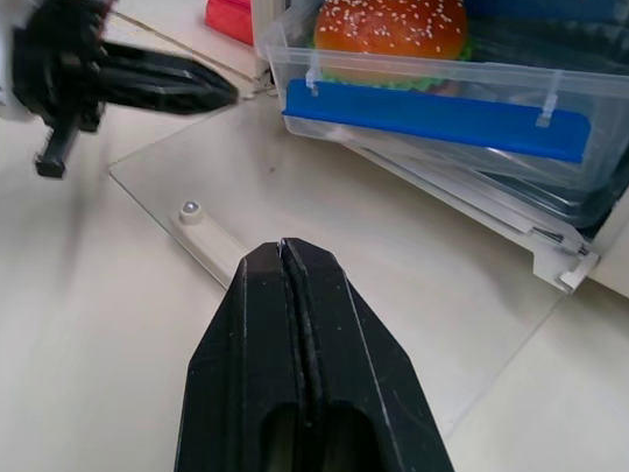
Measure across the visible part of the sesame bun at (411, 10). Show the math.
True size ~ 8.3 cm
Opposite edges: (322, 4), (465, 14)
Size in pixels = sqrt((465 - 322)**2 + (14 - 4)**2) = 143 px
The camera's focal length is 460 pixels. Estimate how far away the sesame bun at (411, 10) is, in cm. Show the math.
Distance = focal length * true size / size in pixels = 460 * 8.3 / 143 = 26.7 cm
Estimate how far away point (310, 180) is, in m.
0.315
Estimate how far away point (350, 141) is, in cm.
26.2
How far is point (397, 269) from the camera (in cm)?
25.7
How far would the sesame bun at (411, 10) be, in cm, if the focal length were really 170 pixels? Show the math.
Distance = focal length * true size / size in pixels = 170 * 8.3 / 143 = 9.9 cm
